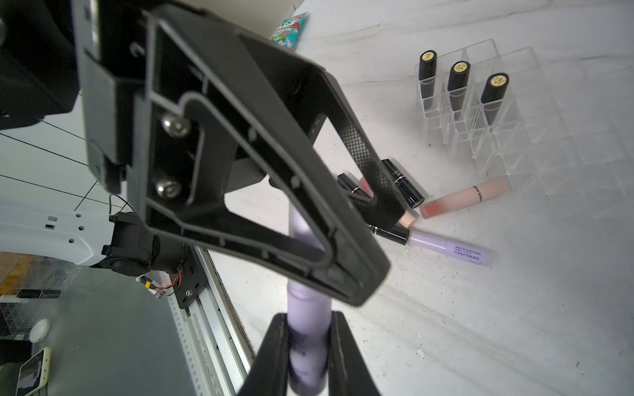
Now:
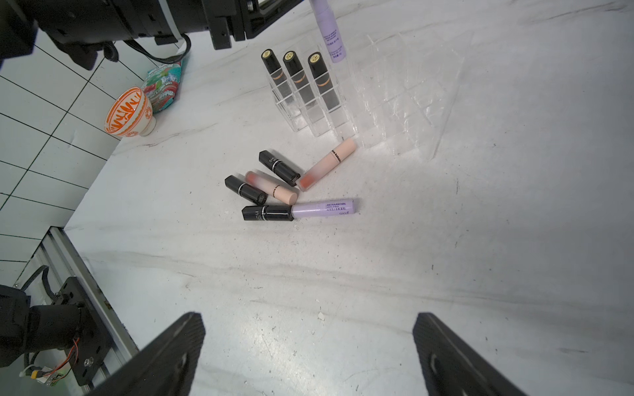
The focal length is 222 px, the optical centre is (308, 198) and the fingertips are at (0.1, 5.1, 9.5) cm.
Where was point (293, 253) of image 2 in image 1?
[399, 278]
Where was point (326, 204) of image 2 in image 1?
[455, 245]
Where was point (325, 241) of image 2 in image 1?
[440, 280]
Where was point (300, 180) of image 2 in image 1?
[425, 206]
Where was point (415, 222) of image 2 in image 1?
[566, 305]
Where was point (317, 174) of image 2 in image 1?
[448, 207]
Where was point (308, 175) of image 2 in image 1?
[438, 204]
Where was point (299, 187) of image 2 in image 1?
[422, 212]
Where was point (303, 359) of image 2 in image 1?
[392, 383]
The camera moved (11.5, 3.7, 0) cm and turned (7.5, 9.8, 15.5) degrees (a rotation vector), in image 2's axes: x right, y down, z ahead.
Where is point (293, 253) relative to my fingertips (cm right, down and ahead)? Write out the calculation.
Match in image 1: (399, 278)
Lens distortion: small
Without the rotation = (399, 278) rotated by (-7.5, -9.8, -15.5) degrees = (382, 284)
Disparity in x = 382 − 293 = 89 px
Pixels from centre = 382 − 308 = 74 px
Depth = (focal length × move right − pixels from centre × move ahead) ÷ disparity = (222 × 11.5 − 74 × 0) ÷ 89 = (2553 − 0) ÷ 89 = 2553 ÷ 89 = 28.7 cm
Right of the camera ≈ -1.9 cm
Down from the camera ≈ 6.7 cm
From the fingertips = (right, down, depth) − fingertips = (-1.9, 6.7, 28.7) − (0.1, 5.1, 9.5) = (-2.0, 1.6, 19.2) cm
Would closing now pinch that exact spot? no
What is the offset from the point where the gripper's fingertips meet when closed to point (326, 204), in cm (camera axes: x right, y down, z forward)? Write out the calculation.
Match in image 1: (455, 245)
Lens distortion: small
Without the rotation = (455, 245) rotated by (-7.5, -9.8, -15.5) degrees = (419, 236)
Disparity in x = 419 − 326 = 93 px
Pixels from centre = 419 − 308 = 111 px
Depth = (focal length × move right − pixels from centre × move ahead) ÷ disparity = (222 × 11.5 − 111 × 0) ÷ 93 = (2553 − 0) ÷ 93 = 2553 ÷ 93 = 27.5 cm
Right of the camera = (x − centre x) × depth ÷ focal length = (326 − 308) × 27.5 ÷ 222 = 2.2 cm
Down from the camera = (y − centre y) × depth ÷ focal length = (204 − 198) × 27.5 ÷ 222 = 0.7 cm
From the fingertips = (right, down, depth) − fingertips = (2.2, 0.7, 27.5) − (0.1, 5.1, 9.5) = (2.1, -4.4, 18.0) cm
Would closing now pinch that exact spot? no
